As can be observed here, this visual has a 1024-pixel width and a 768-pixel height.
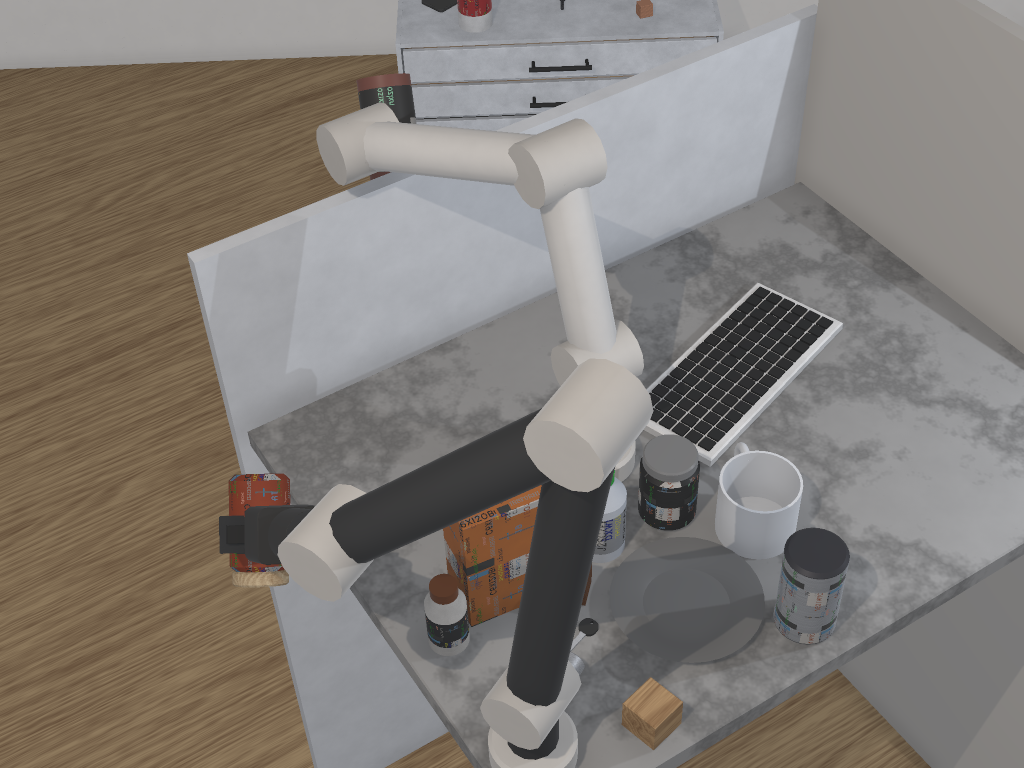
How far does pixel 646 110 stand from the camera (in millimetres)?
1869

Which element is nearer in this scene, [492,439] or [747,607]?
[492,439]

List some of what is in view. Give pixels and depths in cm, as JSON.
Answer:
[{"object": "block", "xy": [652, 713], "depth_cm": 145.1}, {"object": "keyboard", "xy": [737, 370], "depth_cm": 182.2}]

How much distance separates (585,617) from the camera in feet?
5.20

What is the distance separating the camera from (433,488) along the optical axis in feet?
3.73

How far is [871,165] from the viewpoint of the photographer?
77.03 inches

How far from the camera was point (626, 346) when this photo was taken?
160.1cm

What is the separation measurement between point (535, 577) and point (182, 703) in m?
1.58

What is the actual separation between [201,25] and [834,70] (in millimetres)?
2473

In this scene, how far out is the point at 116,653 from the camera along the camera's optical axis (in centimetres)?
268.6

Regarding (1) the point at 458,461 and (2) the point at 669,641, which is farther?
(2) the point at 669,641

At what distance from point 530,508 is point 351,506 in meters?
0.32

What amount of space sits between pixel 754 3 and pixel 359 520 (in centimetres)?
311.1

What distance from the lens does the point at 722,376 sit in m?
1.82

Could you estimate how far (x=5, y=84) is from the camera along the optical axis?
401.8cm

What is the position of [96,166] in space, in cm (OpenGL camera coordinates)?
(-106.2, 55.6, -373.9)

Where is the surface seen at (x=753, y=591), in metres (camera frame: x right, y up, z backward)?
(0.262, -0.225, -1.588)

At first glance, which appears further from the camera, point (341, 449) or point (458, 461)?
point (341, 449)
